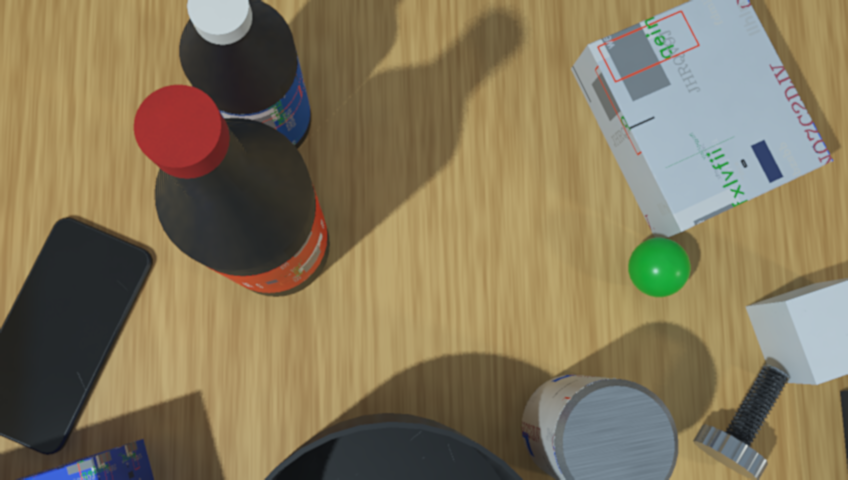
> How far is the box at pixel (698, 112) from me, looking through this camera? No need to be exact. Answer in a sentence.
From the lens, the box at pixel (698, 112) is about 559 mm away.
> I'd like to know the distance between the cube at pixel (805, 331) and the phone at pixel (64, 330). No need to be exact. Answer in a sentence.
The distance separating the cube at pixel (805, 331) and the phone at pixel (64, 330) is roughly 502 mm.
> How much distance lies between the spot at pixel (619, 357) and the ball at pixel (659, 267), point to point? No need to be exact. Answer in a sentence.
Going straight from the spot at pixel (619, 357) to the ball at pixel (659, 267) covers 76 mm.
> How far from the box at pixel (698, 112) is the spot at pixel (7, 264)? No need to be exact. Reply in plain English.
Straight-line distance, the spot at pixel (7, 264) to the box at pixel (698, 112): 497 mm.
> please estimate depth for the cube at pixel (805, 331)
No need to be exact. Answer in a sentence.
The distance from the camera to the cube at pixel (805, 331) is 533 mm.
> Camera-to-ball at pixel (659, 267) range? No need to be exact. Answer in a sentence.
Along the camera's viewing axis, the ball at pixel (659, 267) is 549 mm out.
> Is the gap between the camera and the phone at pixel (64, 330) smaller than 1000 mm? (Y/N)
Y
